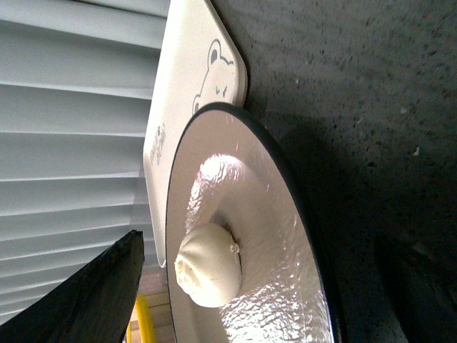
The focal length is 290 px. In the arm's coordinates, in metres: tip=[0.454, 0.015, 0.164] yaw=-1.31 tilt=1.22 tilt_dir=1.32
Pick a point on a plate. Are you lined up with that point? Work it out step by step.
Plate: at (232, 180)
Where the gripper would land if lowered straight down: (378, 225)
Gap right in the image ≈ -0.087 m
Gap up in the image ≈ 0.015 m
Image right, in the arm's axes = (cos(yaw), sin(yaw)) = (cos(-1.31), sin(-1.31)) = (0.258, -0.966)
Image up, in the arm's axes = (-sin(yaw), cos(yaw)) = (0.966, 0.258)
Move = gap right * image right + gap up * image up = -0.087 * (0.258, -0.966) + 0.015 * (0.966, 0.258) = (-0.008, 0.088) m
Goal = tip + move = (0.454, 0.015) + (-0.008, 0.088) = (0.446, 0.103) m
Distance to move = sqrt((-0.008)^2 + 0.088^2) = 0.088 m
Lined up (within 0.02 m)? 0.088 >= 0.02, so no
